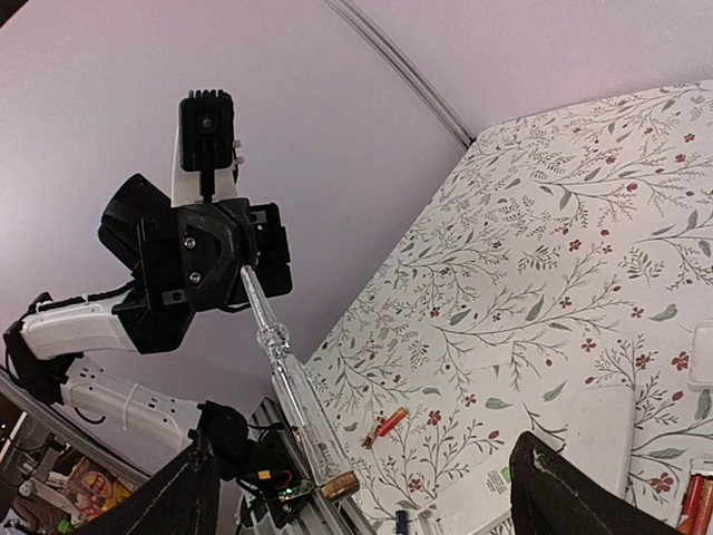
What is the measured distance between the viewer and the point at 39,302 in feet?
1.191

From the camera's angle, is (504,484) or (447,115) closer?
(504,484)

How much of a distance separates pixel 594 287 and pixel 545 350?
8.2 cm

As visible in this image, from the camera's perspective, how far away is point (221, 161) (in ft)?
0.782

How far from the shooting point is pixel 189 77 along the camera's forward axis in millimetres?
598

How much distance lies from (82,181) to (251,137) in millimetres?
322

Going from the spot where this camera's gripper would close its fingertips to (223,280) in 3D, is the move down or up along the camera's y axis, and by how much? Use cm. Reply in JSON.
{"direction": "up", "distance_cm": 4.5}

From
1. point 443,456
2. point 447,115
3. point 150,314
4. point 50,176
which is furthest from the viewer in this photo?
point 447,115

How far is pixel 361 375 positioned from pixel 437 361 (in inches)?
5.42

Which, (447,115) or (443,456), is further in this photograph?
(447,115)

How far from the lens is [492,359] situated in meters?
0.378

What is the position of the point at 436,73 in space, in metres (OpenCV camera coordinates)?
(0.170, -0.419, 0.747)

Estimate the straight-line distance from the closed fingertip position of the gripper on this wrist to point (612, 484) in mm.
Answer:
218

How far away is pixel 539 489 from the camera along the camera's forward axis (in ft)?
0.223

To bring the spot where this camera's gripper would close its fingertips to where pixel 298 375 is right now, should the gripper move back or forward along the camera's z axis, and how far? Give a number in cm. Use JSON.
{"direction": "forward", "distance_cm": 4.7}

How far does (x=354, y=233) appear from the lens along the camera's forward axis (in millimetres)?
763

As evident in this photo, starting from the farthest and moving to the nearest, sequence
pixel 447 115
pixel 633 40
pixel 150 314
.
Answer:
1. pixel 447 115
2. pixel 633 40
3. pixel 150 314

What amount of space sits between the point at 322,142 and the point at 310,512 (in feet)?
2.084

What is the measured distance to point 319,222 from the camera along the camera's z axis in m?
0.730

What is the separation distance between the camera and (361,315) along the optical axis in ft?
2.156

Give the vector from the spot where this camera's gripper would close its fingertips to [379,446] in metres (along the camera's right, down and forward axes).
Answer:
(0.023, 0.159, 0.317)

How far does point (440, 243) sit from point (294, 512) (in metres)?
0.462

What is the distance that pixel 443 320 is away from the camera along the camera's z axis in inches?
19.01

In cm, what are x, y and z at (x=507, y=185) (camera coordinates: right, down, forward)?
(24.2, -12.9, 57.6)

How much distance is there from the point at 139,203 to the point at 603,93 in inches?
26.92

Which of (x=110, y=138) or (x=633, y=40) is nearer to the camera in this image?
(x=633, y=40)

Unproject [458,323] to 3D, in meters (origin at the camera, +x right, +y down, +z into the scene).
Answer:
(0.124, 0.072, 0.457)
